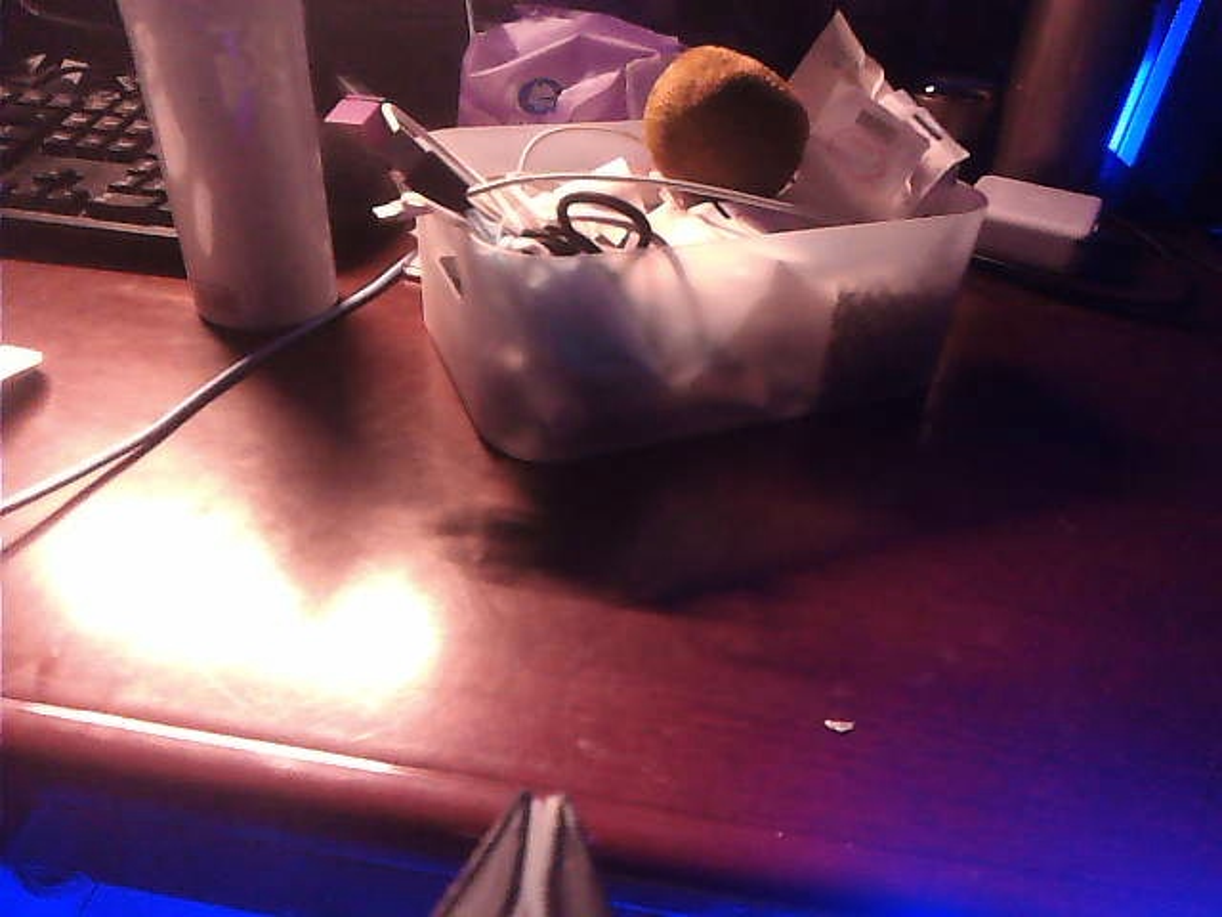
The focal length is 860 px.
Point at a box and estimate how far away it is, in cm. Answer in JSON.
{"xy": [583, 354], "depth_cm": 31.1}
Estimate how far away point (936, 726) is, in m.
0.25
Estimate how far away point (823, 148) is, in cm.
37.7
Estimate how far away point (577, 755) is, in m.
0.23
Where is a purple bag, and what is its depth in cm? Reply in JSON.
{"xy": [554, 65], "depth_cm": 53.7}
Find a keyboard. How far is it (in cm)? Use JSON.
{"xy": [79, 148], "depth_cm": 48.9}
